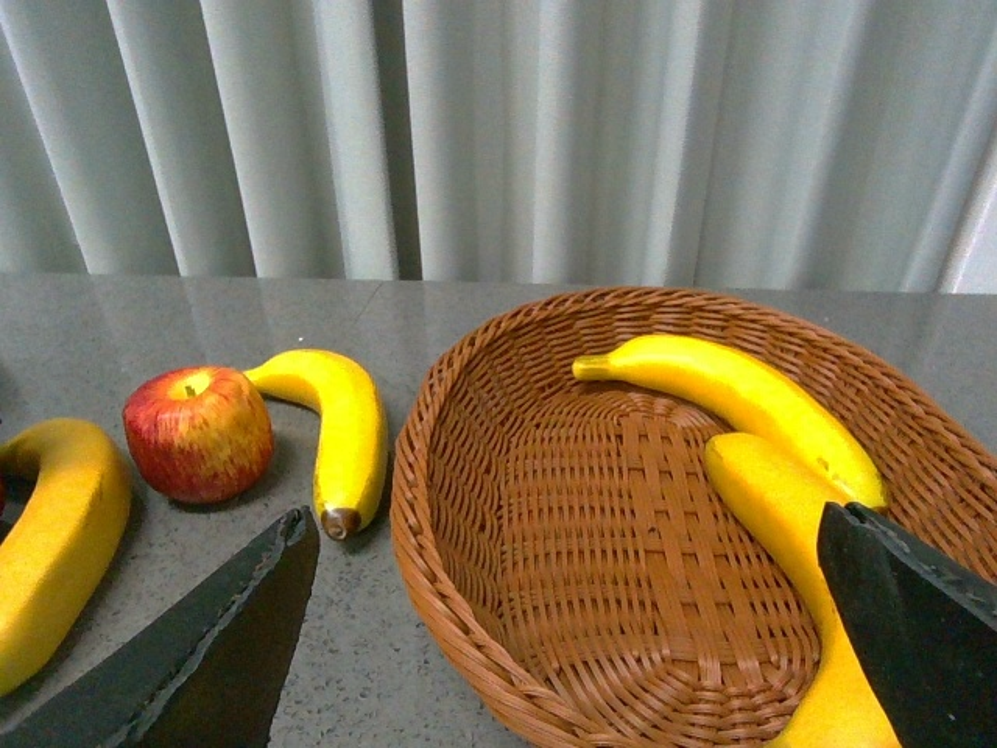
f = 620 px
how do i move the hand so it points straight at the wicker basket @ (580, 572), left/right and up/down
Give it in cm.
Right: 2.8 cm / down: 14.7 cm.
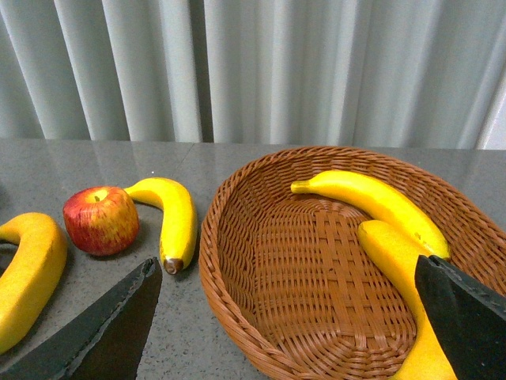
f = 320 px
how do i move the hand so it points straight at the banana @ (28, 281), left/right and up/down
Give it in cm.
Left: 19.9 cm / down: 12.6 cm.
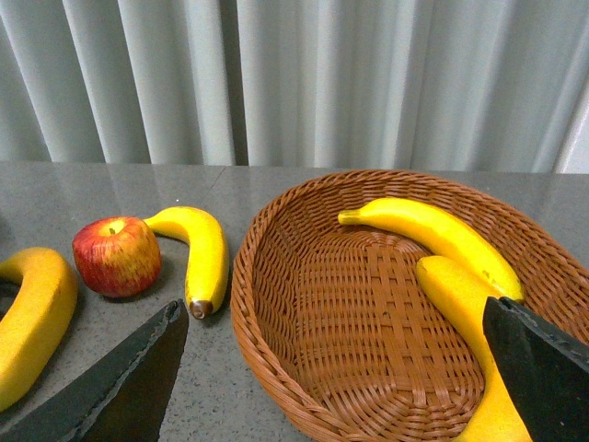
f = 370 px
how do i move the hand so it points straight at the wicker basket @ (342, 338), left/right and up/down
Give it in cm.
Right: 2.8 cm / down: 14.7 cm.
